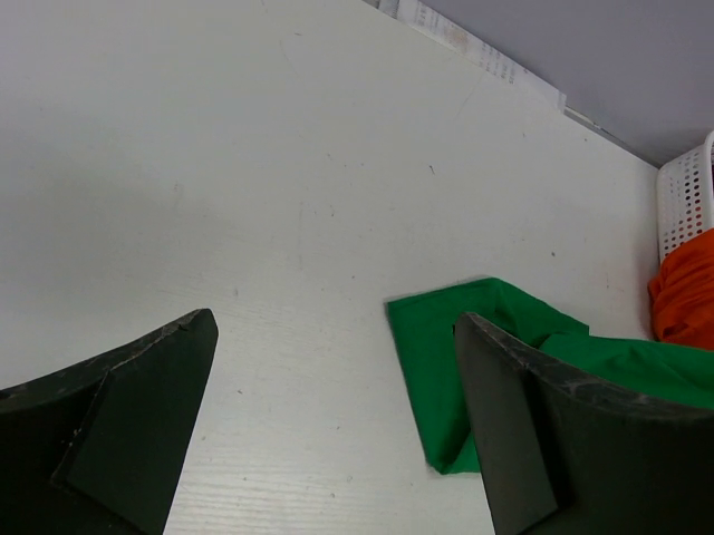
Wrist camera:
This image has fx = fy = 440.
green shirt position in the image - [431, 350]
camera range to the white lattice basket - 25.6 inches
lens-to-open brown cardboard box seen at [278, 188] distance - No open brown cardboard box visible
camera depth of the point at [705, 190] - 24.1 inches
